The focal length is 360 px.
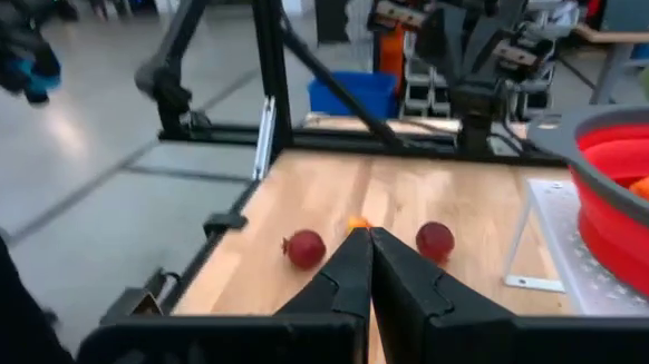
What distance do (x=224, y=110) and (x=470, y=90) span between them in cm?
285.8

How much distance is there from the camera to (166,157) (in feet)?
8.510

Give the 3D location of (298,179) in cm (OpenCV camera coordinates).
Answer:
(-4.6, -0.4, 63.2)

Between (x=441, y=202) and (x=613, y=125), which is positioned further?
(x=441, y=202)

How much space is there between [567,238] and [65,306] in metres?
1.834

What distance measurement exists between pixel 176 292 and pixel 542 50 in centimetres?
48.5

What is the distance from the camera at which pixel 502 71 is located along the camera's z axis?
0.384m

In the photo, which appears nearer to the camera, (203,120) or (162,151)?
(203,120)

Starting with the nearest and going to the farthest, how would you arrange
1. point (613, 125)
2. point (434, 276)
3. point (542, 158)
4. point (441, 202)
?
point (434, 276), point (613, 125), point (441, 202), point (542, 158)

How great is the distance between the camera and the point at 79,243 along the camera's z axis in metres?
1.838

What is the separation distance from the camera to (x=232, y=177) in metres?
2.314

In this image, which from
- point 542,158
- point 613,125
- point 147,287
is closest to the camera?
point 613,125

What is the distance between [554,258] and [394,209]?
28.1 centimetres

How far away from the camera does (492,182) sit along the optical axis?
0.591 metres

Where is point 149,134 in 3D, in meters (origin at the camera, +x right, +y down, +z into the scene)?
(-1.420, -0.391, 2.944)

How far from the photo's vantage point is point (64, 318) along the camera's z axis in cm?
145.8

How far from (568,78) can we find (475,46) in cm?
325.8

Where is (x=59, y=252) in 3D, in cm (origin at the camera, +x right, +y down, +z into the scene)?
(-131.0, 34.7, 179.1)

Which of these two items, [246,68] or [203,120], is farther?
[246,68]

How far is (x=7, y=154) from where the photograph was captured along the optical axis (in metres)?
2.718

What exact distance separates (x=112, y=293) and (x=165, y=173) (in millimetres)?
1006

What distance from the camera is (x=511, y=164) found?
0.632 meters

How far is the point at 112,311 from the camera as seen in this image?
0.348 metres
